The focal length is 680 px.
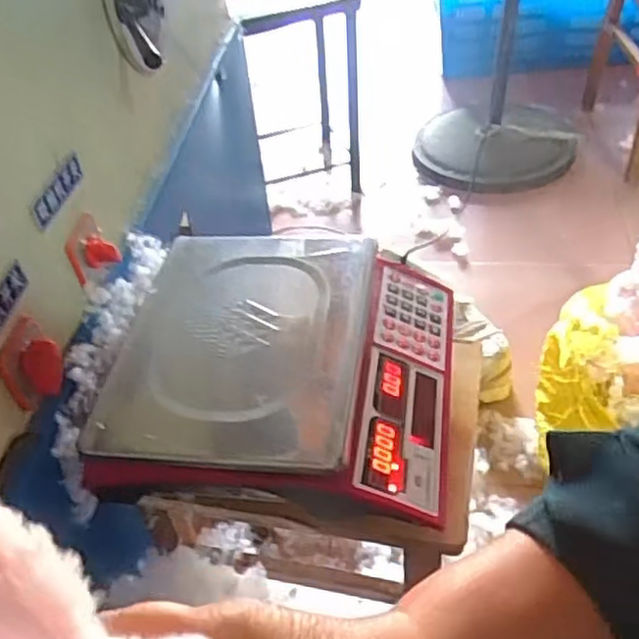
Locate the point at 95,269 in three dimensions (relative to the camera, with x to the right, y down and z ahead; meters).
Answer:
(-0.225, -0.050, 0.685)

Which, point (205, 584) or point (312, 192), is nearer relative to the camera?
point (205, 584)

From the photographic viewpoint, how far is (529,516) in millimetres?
295

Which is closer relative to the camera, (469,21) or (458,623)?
(458,623)

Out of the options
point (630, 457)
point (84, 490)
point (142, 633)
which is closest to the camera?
point (142, 633)

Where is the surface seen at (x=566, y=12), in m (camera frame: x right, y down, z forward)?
(0.695, -0.861, 1.969)

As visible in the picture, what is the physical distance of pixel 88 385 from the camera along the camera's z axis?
0.602m

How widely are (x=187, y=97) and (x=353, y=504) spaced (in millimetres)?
651

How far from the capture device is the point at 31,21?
1.935ft

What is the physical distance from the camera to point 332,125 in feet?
5.740

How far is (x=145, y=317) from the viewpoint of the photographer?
2.155 feet

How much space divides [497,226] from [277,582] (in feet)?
3.705

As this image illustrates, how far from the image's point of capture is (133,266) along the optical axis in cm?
72.1

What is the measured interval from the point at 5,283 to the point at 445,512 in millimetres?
405

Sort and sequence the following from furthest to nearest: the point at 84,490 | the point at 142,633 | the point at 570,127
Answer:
1. the point at 570,127
2. the point at 84,490
3. the point at 142,633

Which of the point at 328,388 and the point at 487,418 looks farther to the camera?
the point at 487,418

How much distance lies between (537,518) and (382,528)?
1.020ft

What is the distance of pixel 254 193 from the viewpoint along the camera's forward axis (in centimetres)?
168.0

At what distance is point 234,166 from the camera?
1.569 meters

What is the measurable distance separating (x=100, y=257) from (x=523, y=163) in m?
1.353

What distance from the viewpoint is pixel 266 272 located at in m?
0.700

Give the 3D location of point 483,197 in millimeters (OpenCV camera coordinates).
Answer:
(397, -294, 1674)

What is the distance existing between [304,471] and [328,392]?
7.8cm
